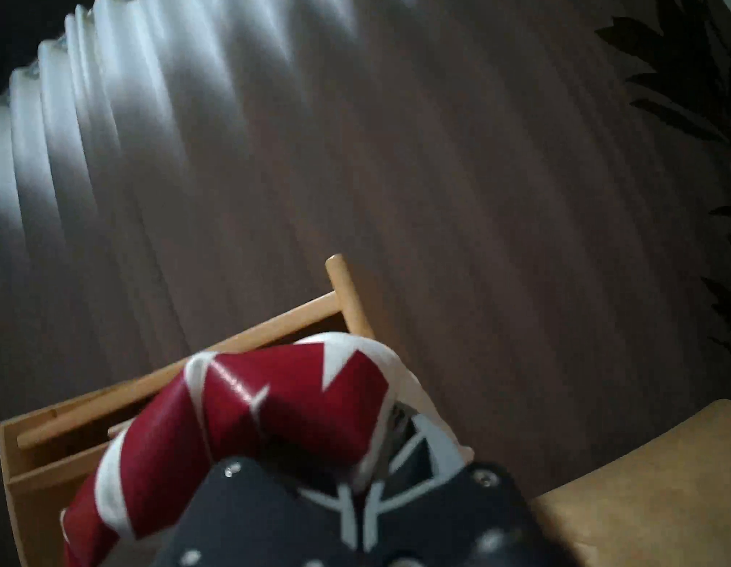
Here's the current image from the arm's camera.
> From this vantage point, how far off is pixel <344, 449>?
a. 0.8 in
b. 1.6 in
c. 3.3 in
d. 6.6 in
c
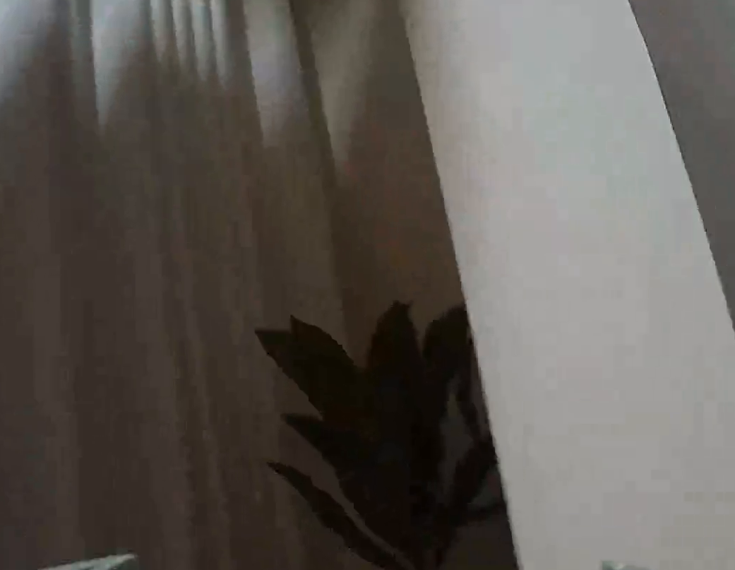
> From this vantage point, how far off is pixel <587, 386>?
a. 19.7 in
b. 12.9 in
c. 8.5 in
a
